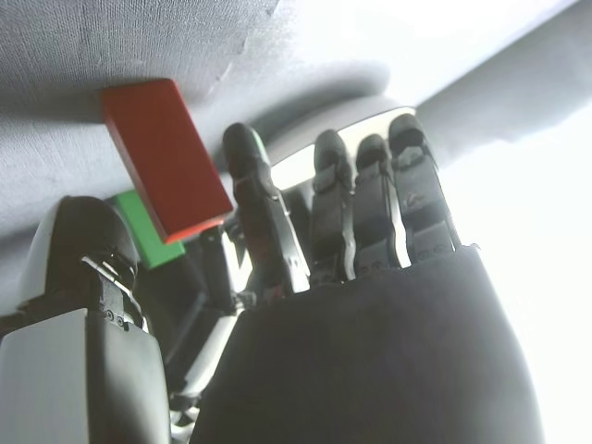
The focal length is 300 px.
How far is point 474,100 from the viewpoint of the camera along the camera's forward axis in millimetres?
429

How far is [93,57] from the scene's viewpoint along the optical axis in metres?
0.097

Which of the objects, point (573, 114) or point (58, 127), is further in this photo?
point (573, 114)

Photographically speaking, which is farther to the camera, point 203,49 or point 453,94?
point 453,94

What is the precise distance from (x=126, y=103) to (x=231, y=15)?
0.052m

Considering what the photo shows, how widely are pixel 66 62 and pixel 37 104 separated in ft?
0.079

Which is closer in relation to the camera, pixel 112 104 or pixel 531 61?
pixel 112 104

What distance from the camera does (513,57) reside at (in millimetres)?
360

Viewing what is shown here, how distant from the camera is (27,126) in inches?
4.44

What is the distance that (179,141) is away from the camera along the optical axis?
122 millimetres

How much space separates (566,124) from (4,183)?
1.774 ft

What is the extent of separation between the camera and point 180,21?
10.0cm

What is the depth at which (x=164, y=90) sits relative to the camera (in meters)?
0.123

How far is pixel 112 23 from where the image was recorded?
0.088 metres

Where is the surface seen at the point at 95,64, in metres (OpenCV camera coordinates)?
(-0.074, -0.058, 0.100)

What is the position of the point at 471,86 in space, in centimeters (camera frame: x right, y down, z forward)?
(21.3, -20.6, 41.8)

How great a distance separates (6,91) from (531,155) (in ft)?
1.778

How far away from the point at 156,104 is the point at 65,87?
2.9cm

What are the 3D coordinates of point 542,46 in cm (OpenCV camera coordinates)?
(25.4, -21.3, 33.5)

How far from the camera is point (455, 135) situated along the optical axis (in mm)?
490

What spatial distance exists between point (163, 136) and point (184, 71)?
0.030 metres
